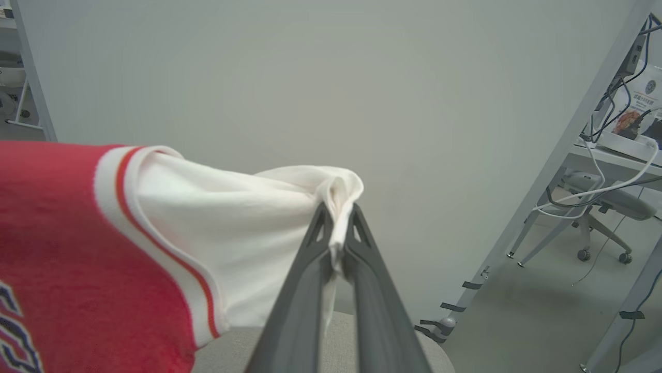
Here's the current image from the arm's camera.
Is the spot at pixel x=558, y=69 nearer than 90 centimeters to the camera or not? (Y/N)
=> Y
What distance separates the spot at pixel x=93, y=63 from the camera?
=> About 54.6 centimeters from the camera.
Is the spot at pixel x=433, y=142 nearer the camera than the spot at pixel x=584, y=243 is? (Y/N)
=> Y
What is the distance between the camera and the spot at pixel x=490, y=241?
=> About 58.8 centimeters from the camera.
What distance separates the spot at pixel x=343, y=160 from the camera?
=> Its depth is about 55.7 centimeters.
Estimate how far from the lens the spot at pixel x=525, y=190 is.
=> It's roughly 52.0 centimeters from the lens.
